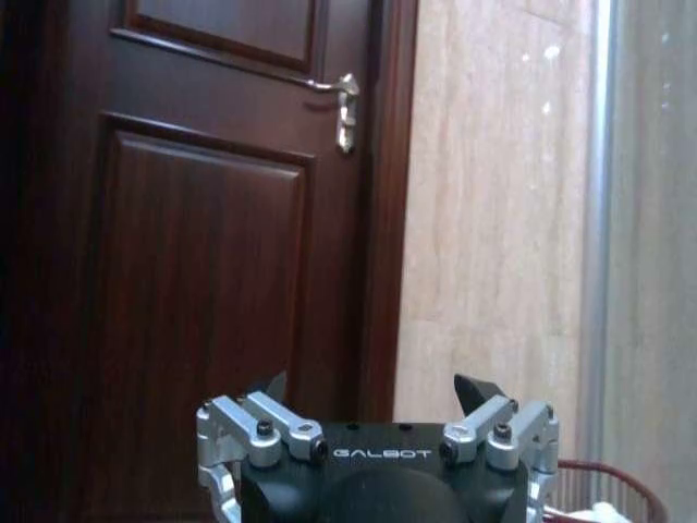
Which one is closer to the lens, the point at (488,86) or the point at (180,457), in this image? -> point at (180,457)
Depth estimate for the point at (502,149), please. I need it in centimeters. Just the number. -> 85.5
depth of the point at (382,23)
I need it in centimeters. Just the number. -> 81.3
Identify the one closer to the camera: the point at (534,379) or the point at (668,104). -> point at (534,379)
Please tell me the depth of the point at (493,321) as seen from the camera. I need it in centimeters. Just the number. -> 82.3
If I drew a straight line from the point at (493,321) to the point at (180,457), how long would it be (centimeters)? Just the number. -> 72.8
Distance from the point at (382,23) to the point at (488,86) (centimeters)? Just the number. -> 27.8
